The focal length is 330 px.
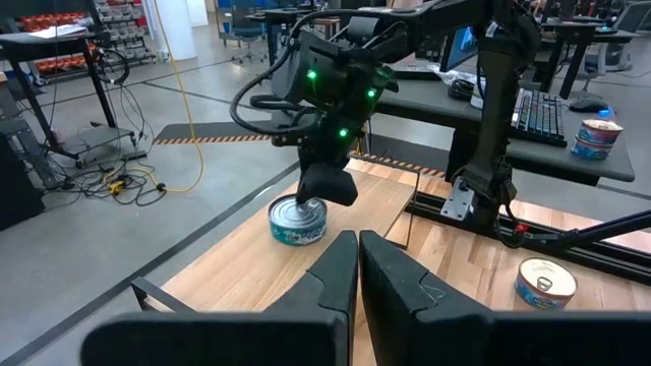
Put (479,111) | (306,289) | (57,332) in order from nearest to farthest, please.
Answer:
(306,289) → (479,111) → (57,332)

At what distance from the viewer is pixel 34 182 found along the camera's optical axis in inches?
93.83

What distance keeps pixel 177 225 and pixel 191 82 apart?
3.505 m

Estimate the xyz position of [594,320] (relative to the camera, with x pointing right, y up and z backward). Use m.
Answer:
(0.028, -0.014, -0.035)

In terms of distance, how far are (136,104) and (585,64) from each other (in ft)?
17.815

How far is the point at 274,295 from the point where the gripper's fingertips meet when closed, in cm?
31.0

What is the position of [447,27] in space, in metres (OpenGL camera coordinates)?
(0.147, 0.196, -0.404)

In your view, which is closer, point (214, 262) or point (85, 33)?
point (214, 262)

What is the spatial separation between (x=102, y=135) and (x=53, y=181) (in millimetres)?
707

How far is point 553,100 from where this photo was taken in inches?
47.26

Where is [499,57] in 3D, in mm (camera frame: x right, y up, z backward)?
(259, 195, -493)

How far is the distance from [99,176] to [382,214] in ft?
9.288

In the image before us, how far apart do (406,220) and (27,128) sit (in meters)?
2.680

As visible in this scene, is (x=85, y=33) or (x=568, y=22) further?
(x=568, y=22)

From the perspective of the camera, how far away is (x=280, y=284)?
1.326ft

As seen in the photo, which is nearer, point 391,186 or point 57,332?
point 391,186

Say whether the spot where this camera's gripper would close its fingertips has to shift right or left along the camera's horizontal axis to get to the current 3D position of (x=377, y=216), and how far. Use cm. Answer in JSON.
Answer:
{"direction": "right", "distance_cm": 6.8}

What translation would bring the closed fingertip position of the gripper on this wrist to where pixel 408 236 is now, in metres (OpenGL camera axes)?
(0.156, -0.085, -0.574)

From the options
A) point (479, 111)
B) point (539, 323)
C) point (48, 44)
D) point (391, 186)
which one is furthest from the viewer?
point (48, 44)

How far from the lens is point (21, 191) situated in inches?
80.14

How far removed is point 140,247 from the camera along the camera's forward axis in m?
1.913

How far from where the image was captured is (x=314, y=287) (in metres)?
0.067

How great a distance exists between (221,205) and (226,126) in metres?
1.463

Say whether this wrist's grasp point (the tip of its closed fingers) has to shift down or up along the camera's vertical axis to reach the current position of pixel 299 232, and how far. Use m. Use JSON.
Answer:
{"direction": "down", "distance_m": 0.043}

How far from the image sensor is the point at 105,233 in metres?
2.017

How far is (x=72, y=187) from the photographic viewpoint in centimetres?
246.0

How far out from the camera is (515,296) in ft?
1.860
